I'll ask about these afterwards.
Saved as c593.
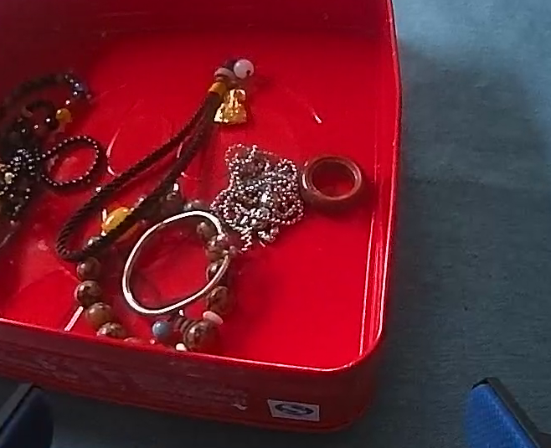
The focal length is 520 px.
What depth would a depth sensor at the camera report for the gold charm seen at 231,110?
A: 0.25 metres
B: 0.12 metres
A

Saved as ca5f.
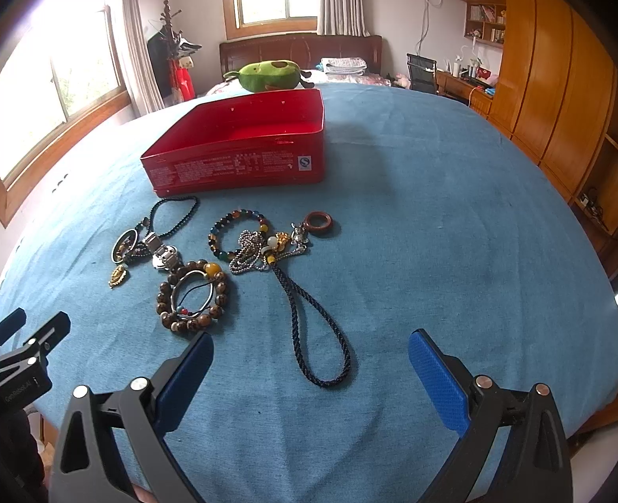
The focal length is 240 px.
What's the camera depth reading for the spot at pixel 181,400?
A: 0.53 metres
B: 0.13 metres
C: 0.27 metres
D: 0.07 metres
D

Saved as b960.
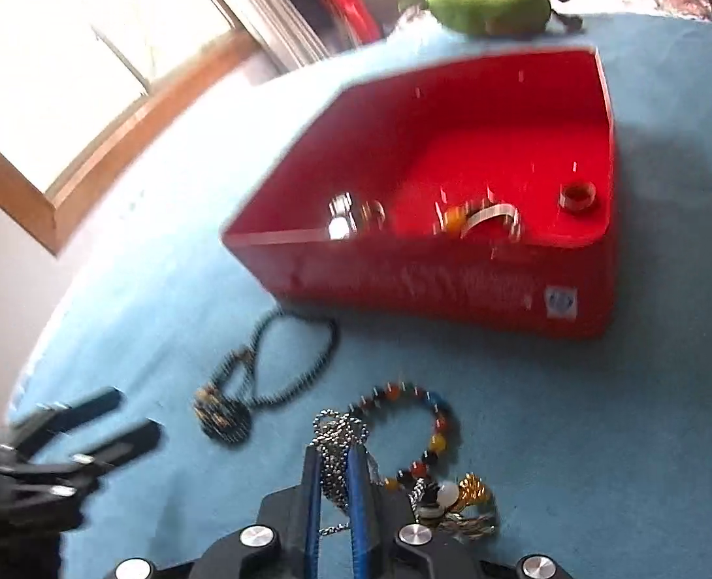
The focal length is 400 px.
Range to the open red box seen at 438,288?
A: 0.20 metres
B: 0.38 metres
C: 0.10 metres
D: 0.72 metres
A

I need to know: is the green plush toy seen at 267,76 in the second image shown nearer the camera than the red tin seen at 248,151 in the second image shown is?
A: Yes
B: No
B

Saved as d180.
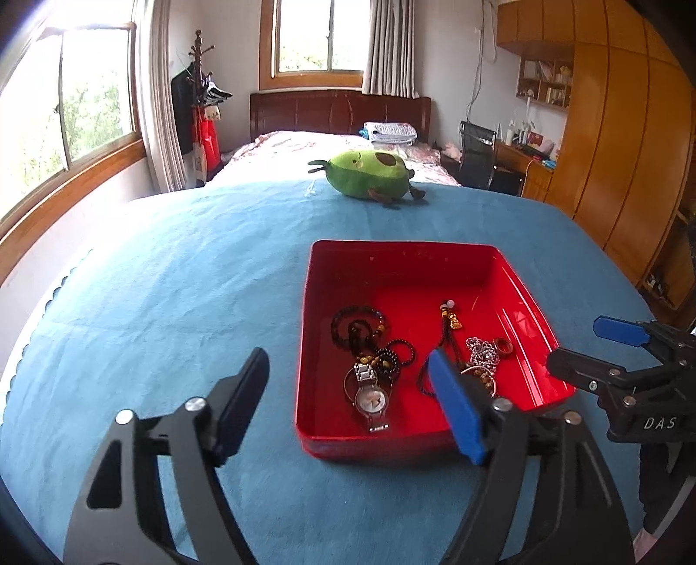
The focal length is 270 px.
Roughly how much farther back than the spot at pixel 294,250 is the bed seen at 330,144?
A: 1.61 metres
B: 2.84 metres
A

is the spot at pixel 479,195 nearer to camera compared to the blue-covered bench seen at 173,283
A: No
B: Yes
A

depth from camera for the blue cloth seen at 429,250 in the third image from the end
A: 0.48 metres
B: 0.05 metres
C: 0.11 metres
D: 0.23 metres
D

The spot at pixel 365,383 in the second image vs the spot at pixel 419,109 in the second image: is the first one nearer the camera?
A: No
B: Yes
B

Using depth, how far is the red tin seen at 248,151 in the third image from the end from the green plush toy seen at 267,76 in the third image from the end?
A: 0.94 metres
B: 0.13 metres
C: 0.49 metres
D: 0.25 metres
C

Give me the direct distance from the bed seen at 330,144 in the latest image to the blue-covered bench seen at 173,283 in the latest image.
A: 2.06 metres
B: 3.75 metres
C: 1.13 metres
A

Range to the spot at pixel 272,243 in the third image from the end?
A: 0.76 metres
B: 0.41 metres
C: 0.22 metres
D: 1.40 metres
C

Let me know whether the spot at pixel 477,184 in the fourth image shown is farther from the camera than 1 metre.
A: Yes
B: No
A

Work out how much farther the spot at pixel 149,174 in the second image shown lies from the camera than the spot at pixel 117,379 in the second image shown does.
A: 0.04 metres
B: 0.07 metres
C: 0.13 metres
C

